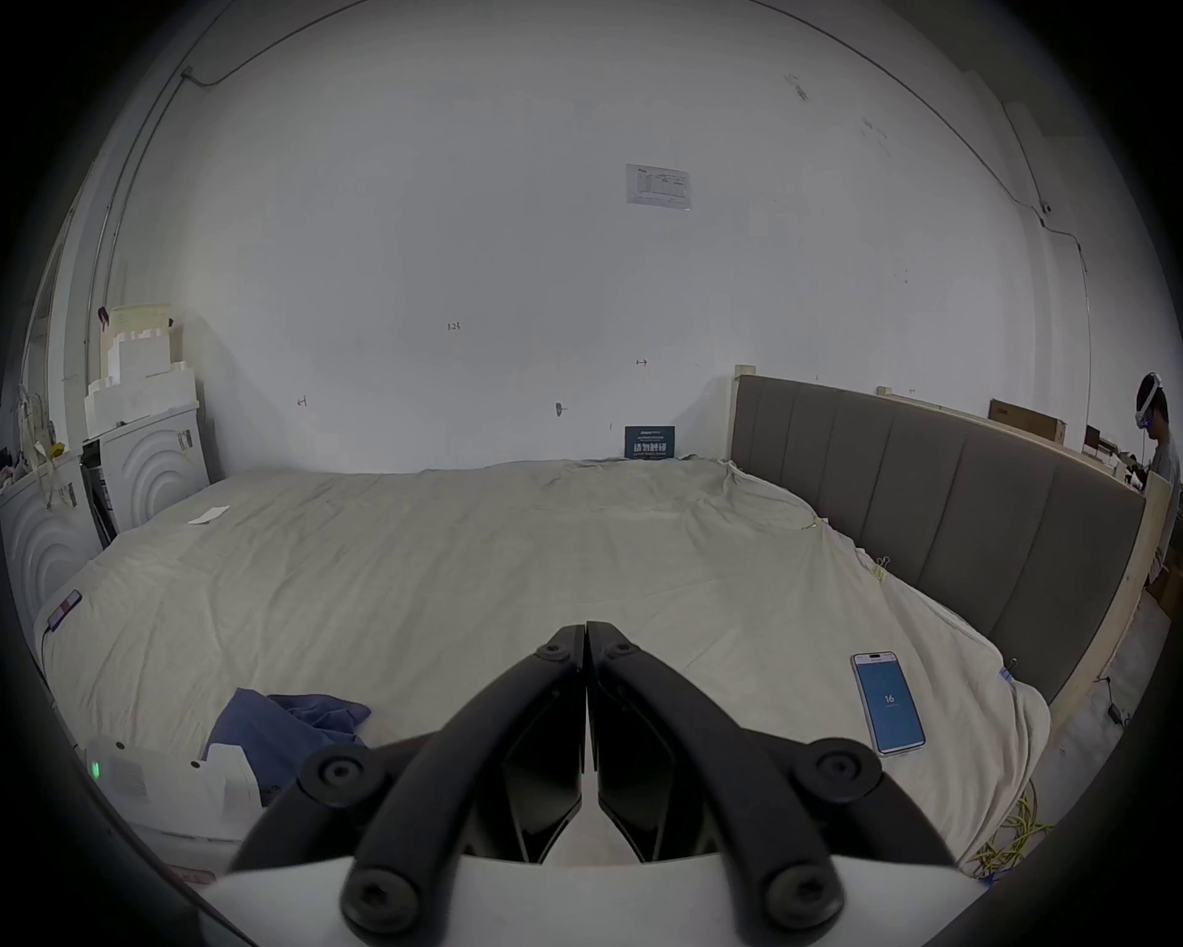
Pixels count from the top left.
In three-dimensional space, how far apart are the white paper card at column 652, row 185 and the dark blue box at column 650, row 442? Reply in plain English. ~35.6 inches
